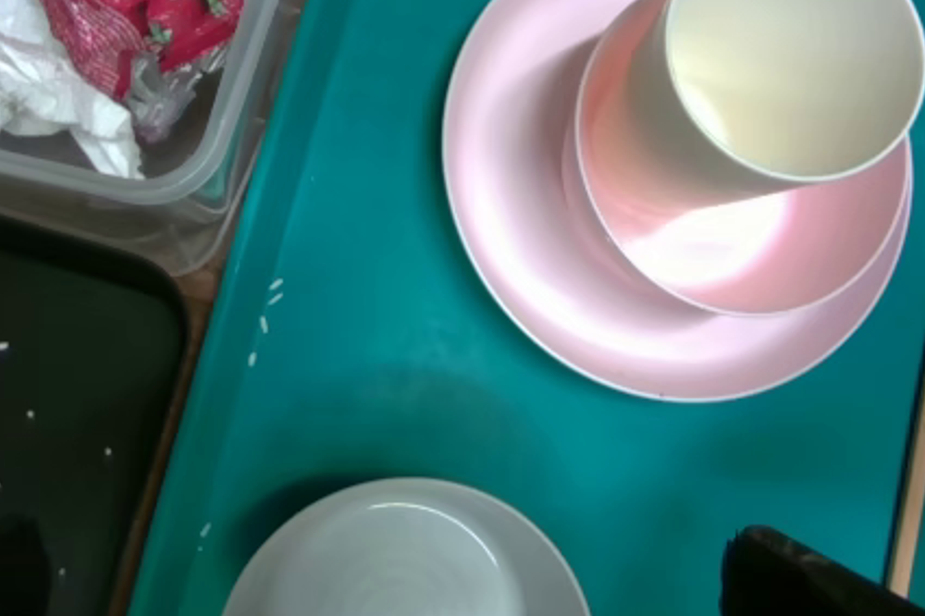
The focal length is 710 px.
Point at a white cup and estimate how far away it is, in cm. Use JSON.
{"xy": [782, 59], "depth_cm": 22.5}
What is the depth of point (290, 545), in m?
0.246
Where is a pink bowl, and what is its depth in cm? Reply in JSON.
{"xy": [758, 257], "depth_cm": 28.0}
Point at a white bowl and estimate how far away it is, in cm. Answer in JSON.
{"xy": [410, 593], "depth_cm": 26.0}
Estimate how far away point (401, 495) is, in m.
0.249
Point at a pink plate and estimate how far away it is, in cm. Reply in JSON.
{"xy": [660, 349], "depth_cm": 27.3}
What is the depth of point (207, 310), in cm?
26.5
